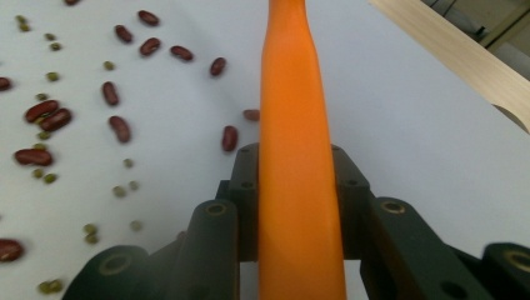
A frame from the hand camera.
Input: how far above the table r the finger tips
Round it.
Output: ~4 cm
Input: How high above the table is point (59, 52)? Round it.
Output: ~0 cm
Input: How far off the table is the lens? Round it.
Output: ~14 cm
